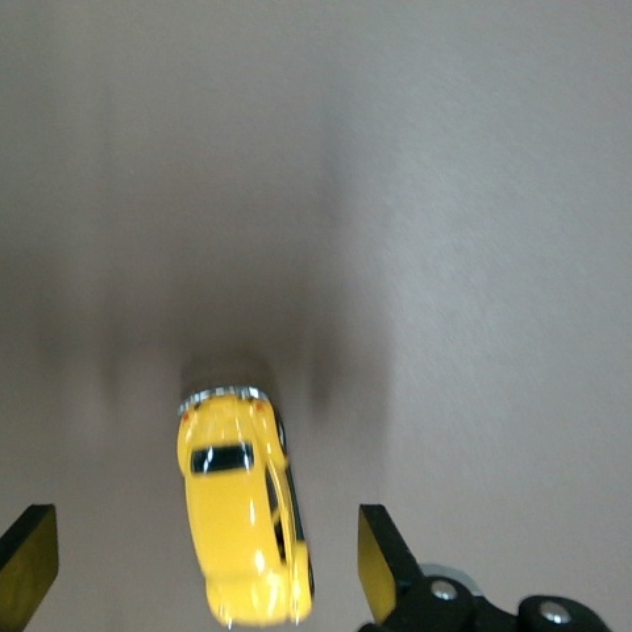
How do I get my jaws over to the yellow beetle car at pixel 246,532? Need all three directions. It's 0.5 inches to the right, 1.0 inches down and 1.4 inches forward.
